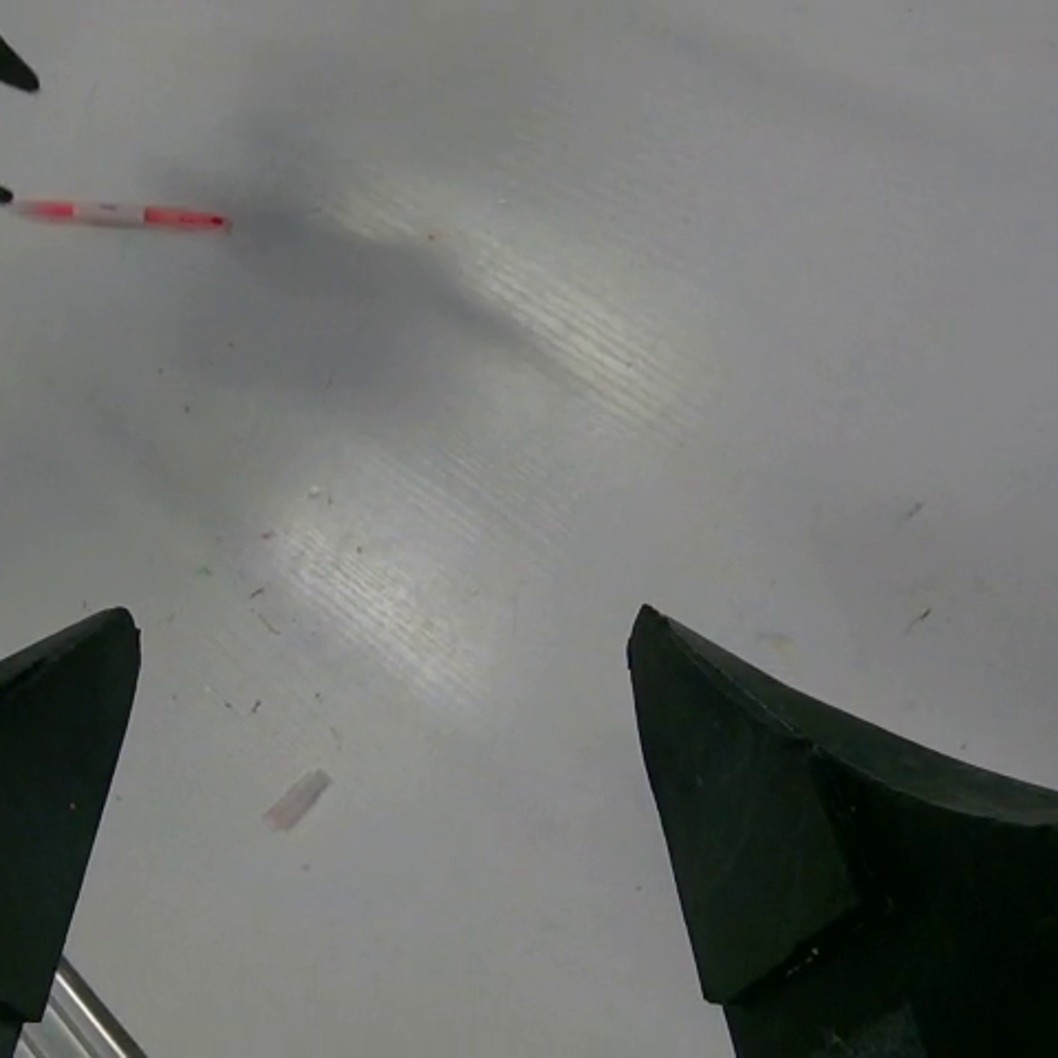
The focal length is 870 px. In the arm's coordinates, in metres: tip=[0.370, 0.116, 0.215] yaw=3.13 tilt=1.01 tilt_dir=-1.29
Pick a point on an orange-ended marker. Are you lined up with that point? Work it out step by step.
Orange-ended marker: pixel (100, 214)
Where the gripper would land if lowered vertically: (619, 606)
Error right in the picture ≈ -0.263 m
Error up in the picture ≈ 0.200 m
Picture right, in the arm's axes = (cos(yaw), sin(yaw)) = (cos(3.13), sin(3.13)) = (-1.000, 0.012)
Picture up, in the arm's axes = (-sin(yaw), cos(yaw)) = (-0.012, -1.000)
Move = error right × picture right + error up × picture up = -0.263 × (-1.000, 0.012) + 0.200 × (-0.012, -1.000) = (0.261, -0.203) m
Goal = tip + move = (0.370, 0.116) + (0.261, -0.203) = (0.631, -0.087) m
Distance to move = √(0.261² + (-0.203)²) = 0.331 m
Lined up (within 0.02 m)? 0.331 ≥ 0.02, so no
